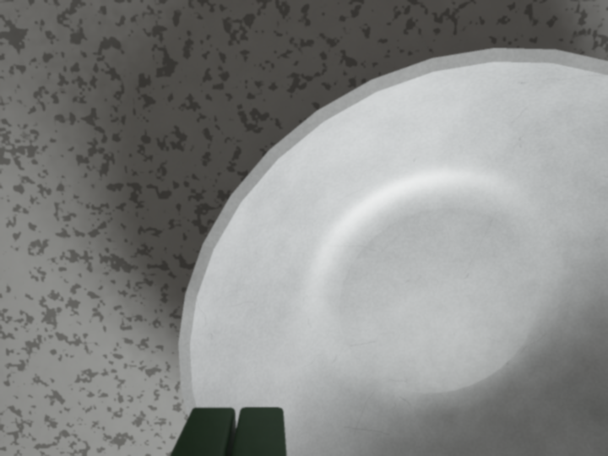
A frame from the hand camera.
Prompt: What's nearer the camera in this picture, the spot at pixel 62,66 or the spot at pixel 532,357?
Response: The spot at pixel 62,66

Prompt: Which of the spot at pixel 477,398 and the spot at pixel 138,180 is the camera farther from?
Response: The spot at pixel 477,398

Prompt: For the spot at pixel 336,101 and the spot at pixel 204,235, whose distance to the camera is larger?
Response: The spot at pixel 204,235

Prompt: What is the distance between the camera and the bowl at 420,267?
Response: Around 6.7 inches

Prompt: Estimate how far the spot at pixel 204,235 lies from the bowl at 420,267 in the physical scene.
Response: Around 2.9 inches

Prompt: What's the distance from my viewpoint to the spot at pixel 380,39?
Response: Around 6.0 inches

